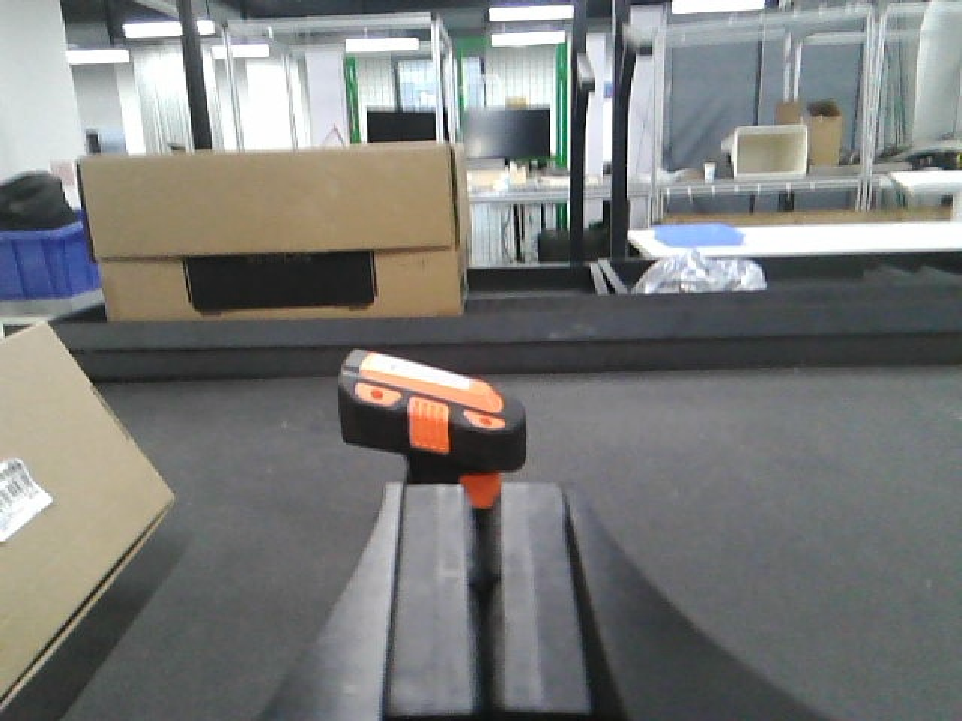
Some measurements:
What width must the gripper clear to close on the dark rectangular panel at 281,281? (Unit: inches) 2.8 in
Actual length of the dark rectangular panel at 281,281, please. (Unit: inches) 9.9 in
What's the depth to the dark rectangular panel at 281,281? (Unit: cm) 99.9 cm
